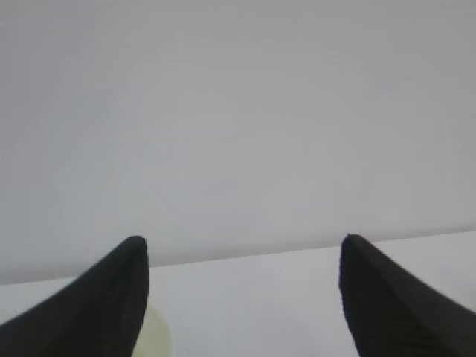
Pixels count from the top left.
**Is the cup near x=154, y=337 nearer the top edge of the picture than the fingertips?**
No.

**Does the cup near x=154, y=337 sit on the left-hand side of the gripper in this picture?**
Yes

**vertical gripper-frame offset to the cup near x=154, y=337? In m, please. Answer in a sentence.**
Aligning the fingers with the cup near x=154, y=337, as seen in the wrist camera, takes a vertical move of 0.11 meters down.

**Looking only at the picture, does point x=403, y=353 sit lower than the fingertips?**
Yes.

